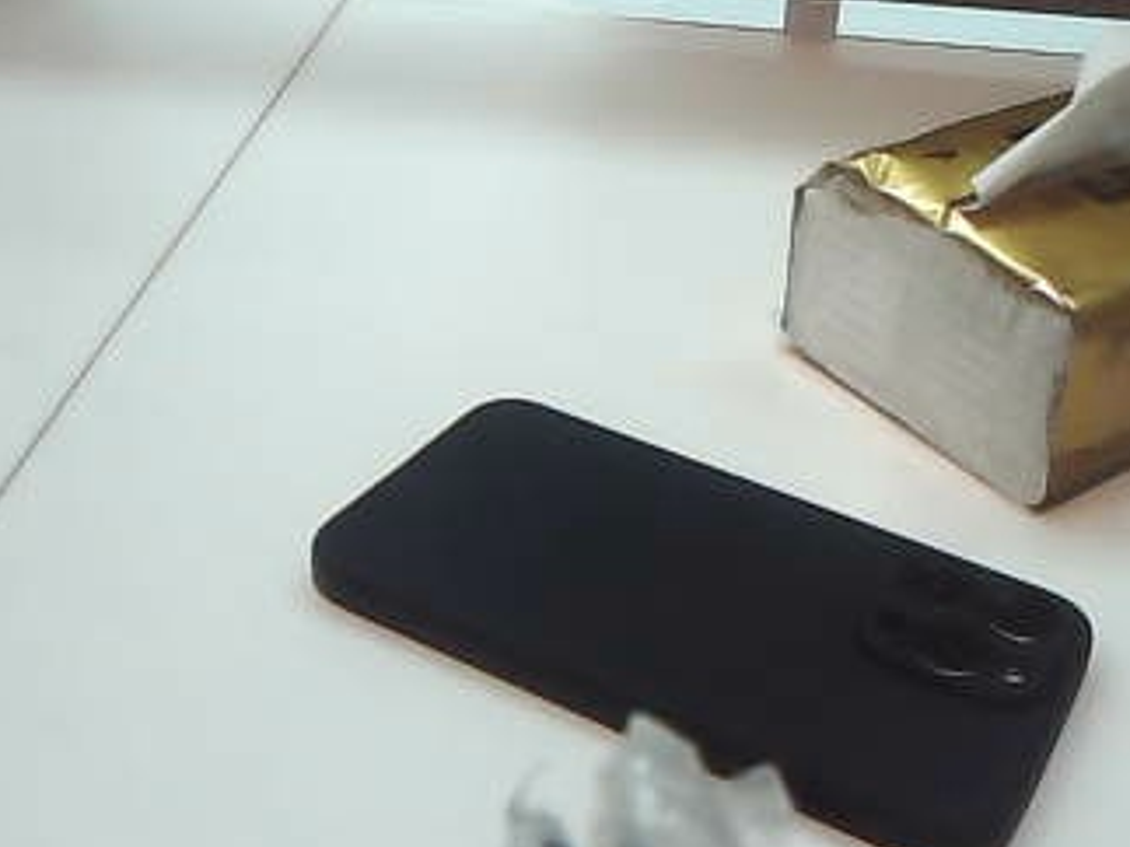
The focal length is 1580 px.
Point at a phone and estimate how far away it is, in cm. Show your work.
Pixel: (704, 624)
Edges: (390, 474), (1050, 757)
Span in the image = sqrt((1050 - 390)^2 + (757 - 474)^2) = 718 px
Physical span ≈ 16.2 cm
Distance from the camera = focal length * physical span / span in the image = 1580 * 16.2 / 718 = 35.6 cm
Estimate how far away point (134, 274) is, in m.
0.465
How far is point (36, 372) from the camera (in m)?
0.416
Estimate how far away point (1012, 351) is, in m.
0.386
